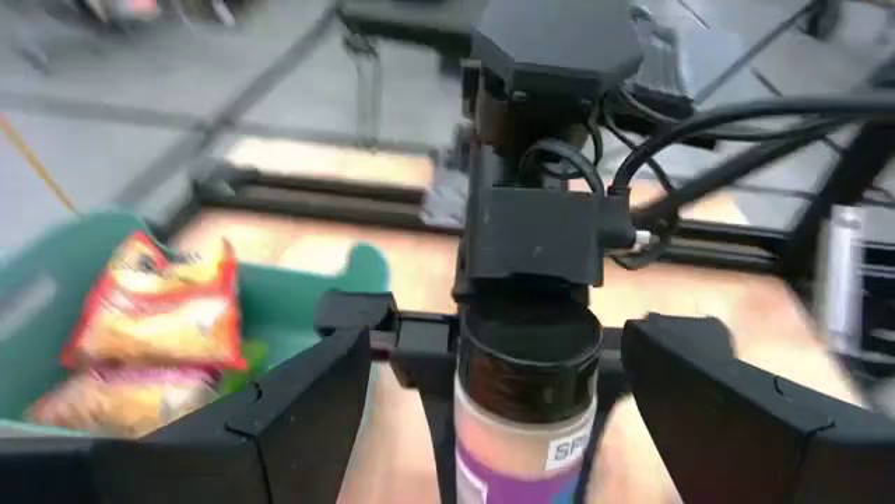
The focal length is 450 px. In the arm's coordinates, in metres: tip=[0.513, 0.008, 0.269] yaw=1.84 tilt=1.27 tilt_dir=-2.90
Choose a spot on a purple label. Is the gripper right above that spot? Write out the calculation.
Purple label: pixel (477, 476)
Where the gripper would land: (476, 429)
Gap right in the image ≈ 0.003 m
Gap up in the image ≈ -0.002 m
Image right, in the arm's axes = (cos(yaw), sin(yaw)) = (cos(1.84), sin(1.84)) = (-0.266, 0.964)
Image up, in the arm's axes = (-sin(yaw), cos(yaw)) = (-0.964, -0.266)
Move = gap right · image right + gap up · image up = 0.003 · (-0.266, 0.964) + (-0.002) · (-0.964, -0.266) = (0.001, 0.003) m
Goal = tip + move = (0.513, 0.008) + (0.001, 0.003) = (0.514, 0.011) m
Distance to move = √(0.001² + 0.003²) = 0.003 m
Lined up (within 0.02 m)? 0.003 < 0.02, so yes
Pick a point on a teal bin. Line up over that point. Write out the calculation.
Teal bin: pixel (51, 273)
Where the gripper would land: (476, 429)
Gap right in the image ≈ -0.307 m
Gap up in the image ≈ 0.188 m
Image right, in the arm's axes = (cos(yaw), sin(yaw)) = (cos(1.84), sin(1.84)) = (-0.266, 0.964)
Image up, in the arm's axes = (-sin(yaw), cos(yaw)) = (-0.964, -0.266)
Move = gap right · image right + gap up · image up = -0.307 · (-0.266, 0.964) + 0.188 · (-0.964, -0.266) = (-0.100, -0.346) m
Goal = tip + move = (0.513, 0.008) + (-0.100, -0.346) = (0.413, -0.338) m
Distance to move = √((-0.100)² + (-0.346)²) = 0.360 m
Lined up already (within 0.02 m)? 0.360 ≥ 0.02, so no
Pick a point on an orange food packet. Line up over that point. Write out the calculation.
Orange food packet: pixel (160, 319)
Where the gripper would land: (476, 429)
Gap right in the image ≈ -0.219 m
Gap up in the image ≈ 0.165 m
Image right, in the arm's axes = (cos(yaw), sin(yaw)) = (cos(1.84), sin(1.84)) = (-0.266, 0.964)
Image up, in the arm's axes = (-sin(yaw), cos(yaw)) = (-0.964, -0.266)
Move = gap right · image right + gap up · image up = -0.219 · (-0.266, 0.964) + 0.165 · (-0.964, -0.266) = (-0.101, -0.255) m
Goal = tip + move = (0.513, 0.008) + (-0.101, -0.255) = (0.412, -0.247) m
Distance to move = √((-0.101)² + (-0.255)²) = 0.274 m
Lined up already (within 0.02 m)? 0.274 ≥ 0.02, so no
